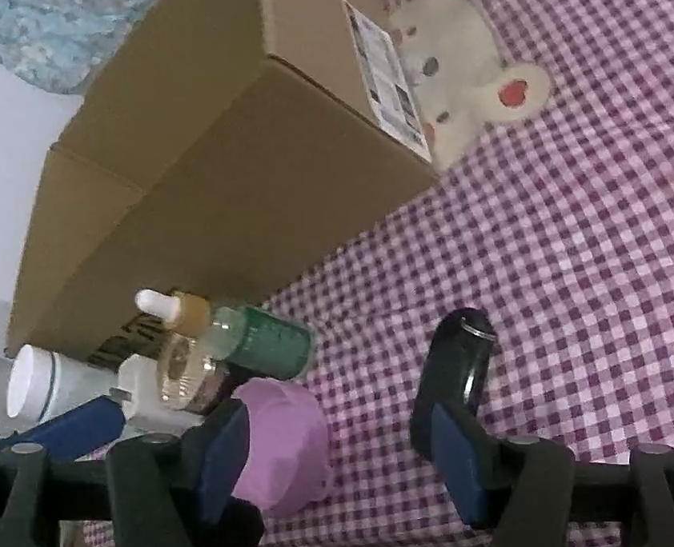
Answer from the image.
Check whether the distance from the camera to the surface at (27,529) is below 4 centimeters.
No
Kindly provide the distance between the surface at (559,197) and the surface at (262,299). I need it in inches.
~7.5 inches
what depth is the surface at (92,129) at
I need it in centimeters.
~49.2 centimeters
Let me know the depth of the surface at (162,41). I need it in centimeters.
~43.1 centimeters
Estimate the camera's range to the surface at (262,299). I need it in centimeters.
~35.6 centimeters
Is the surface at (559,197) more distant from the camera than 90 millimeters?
Yes
